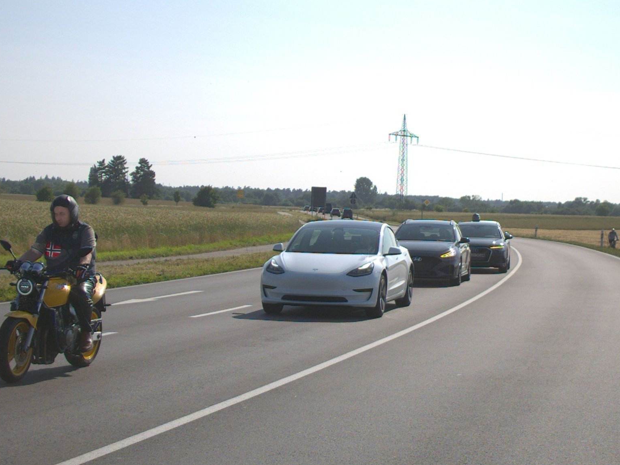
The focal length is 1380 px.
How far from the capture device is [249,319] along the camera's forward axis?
19664 mm

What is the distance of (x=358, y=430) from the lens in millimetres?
9852

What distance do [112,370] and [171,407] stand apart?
8.06ft

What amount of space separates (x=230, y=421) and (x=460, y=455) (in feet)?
6.20

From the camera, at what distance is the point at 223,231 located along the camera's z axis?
6670cm

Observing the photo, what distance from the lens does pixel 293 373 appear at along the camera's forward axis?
43.2 feet

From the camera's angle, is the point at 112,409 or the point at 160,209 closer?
the point at 112,409

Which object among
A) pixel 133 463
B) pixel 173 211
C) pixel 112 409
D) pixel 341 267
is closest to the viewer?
pixel 133 463

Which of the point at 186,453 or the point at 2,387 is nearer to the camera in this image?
the point at 186,453

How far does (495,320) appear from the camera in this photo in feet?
67.9

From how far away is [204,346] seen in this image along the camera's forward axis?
50.9 ft

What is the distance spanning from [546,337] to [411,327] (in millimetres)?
1943

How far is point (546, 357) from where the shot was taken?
15.5m

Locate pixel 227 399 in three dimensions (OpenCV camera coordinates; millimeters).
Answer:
(-674, 1354, 11296)

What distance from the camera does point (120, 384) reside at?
39.5 feet

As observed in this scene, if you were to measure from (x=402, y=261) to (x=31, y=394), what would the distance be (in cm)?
1131

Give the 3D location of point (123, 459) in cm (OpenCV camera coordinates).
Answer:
(-114, 137, 844)

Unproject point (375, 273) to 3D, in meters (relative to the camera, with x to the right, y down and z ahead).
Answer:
(0.98, 0.61, 20.74)

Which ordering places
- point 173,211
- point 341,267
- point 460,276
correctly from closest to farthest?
1. point 341,267
2. point 460,276
3. point 173,211

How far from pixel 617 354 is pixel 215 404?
6.77 meters

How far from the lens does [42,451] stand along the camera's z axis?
863 cm

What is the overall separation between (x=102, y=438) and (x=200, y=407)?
1.63m

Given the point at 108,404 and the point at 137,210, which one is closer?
the point at 108,404
